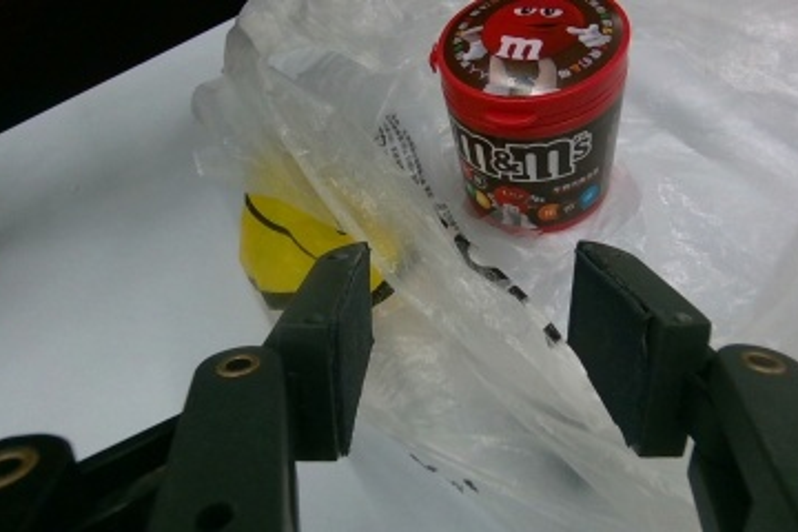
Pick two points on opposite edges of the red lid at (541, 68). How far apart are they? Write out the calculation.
True size ≈ 6.3 cm
Endpoints: (433, 68), (626, 68)
Size in the image = 626 − 433 = 193 px
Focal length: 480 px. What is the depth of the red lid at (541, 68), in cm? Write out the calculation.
Distance from the camera = focal length × true size / size in the image = 480 × 6.3 / 193 = 15.7 cm
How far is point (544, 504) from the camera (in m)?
0.156
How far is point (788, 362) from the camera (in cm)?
6.6
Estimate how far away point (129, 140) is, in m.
0.307
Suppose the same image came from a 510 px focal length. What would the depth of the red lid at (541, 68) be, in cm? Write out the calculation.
Distance from the camera = focal length × true size / size in the image = 510 × 6.3 / 193 = 16.6 cm
